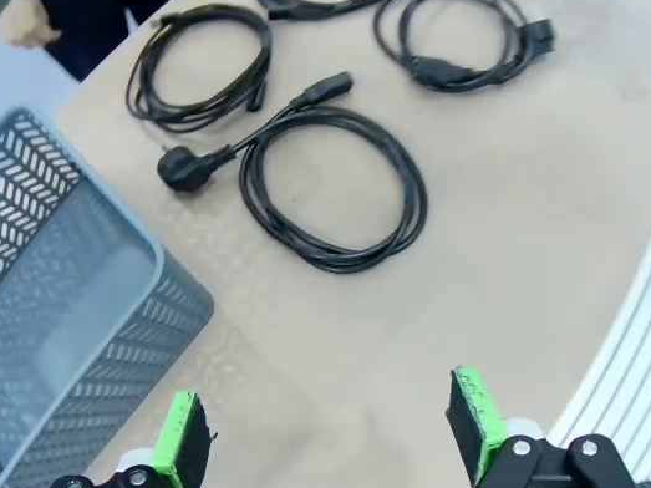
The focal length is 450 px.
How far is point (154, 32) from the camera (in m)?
0.445
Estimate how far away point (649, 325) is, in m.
0.455
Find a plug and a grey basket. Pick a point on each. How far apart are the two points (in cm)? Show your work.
Plug: at (184, 172), depth ≈ 36.4 cm
Grey basket: at (62, 311), depth ≈ 36.7 cm
Gap across the image ≈ 17.6 cm
Depth gap = 36.7 - 36.4 = 0.3 cm
Distance = √(gap across the image² + depth gap²) = √(17.6² + 0.3²) = 17.6 cm
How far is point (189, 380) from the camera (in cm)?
34.4
